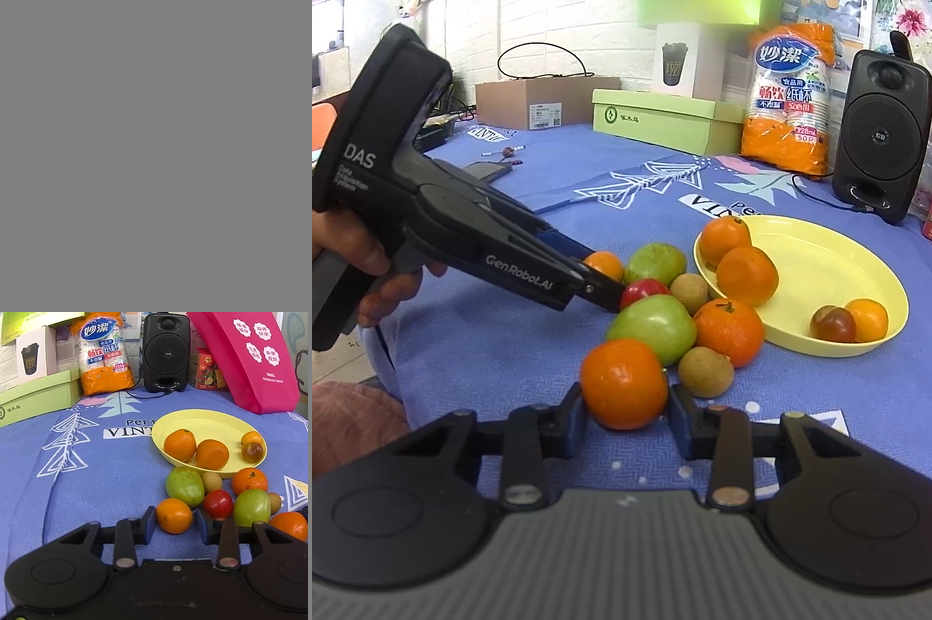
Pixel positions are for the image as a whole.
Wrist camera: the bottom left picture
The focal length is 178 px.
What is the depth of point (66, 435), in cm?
26.2
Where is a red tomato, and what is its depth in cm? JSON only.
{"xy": [218, 503], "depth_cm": 15.7}
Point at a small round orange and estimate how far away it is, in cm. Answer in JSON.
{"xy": [174, 515], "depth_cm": 14.2}
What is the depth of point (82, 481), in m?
0.190
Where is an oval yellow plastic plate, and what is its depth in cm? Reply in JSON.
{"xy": [217, 423], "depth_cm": 33.8}
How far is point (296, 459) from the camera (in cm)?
26.5
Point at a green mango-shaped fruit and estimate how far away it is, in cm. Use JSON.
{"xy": [184, 487], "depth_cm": 17.0}
